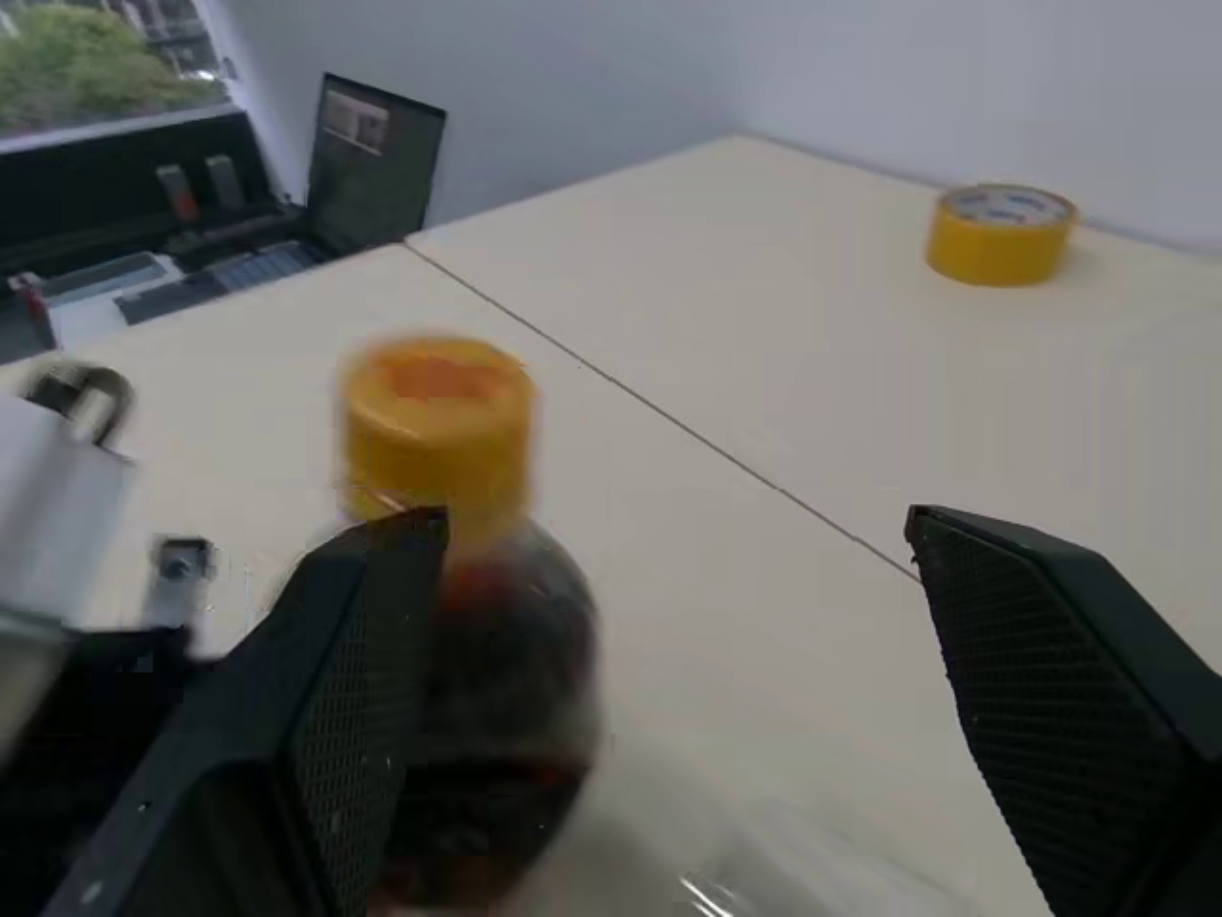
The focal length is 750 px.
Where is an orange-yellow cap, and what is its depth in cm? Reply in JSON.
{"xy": [440, 409], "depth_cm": 10.8}
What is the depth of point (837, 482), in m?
0.344
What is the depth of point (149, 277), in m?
0.917
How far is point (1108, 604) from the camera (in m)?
0.069
